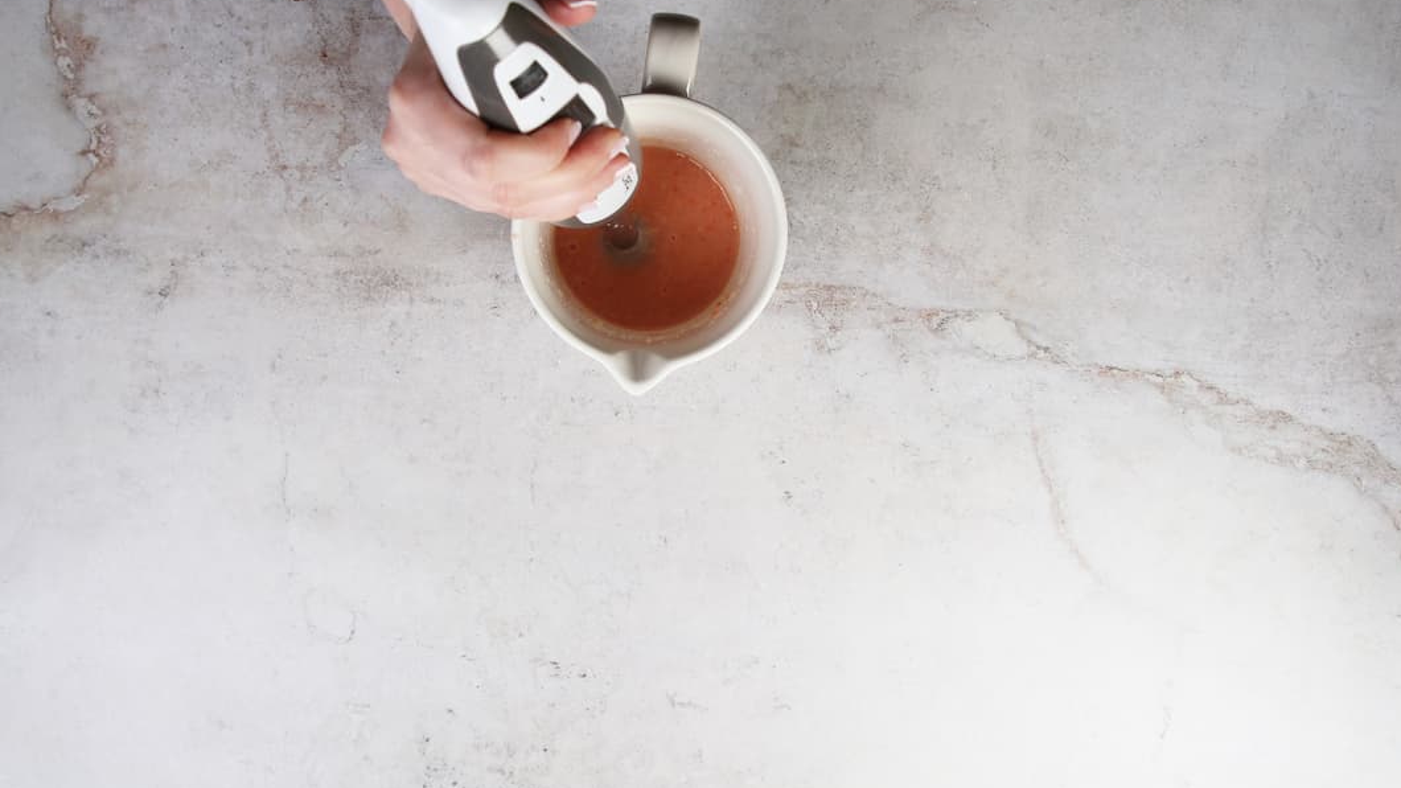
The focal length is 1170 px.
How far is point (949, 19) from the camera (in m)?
0.72
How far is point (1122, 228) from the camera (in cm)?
72.7
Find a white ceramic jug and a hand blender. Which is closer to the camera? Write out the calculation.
White ceramic jug: at (744, 192), depth ≈ 64.5 cm
Hand blender: at (497, 41), depth ≈ 46.2 cm
Depths: 46.2 < 64.5
Answer: hand blender
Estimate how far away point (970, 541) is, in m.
0.73
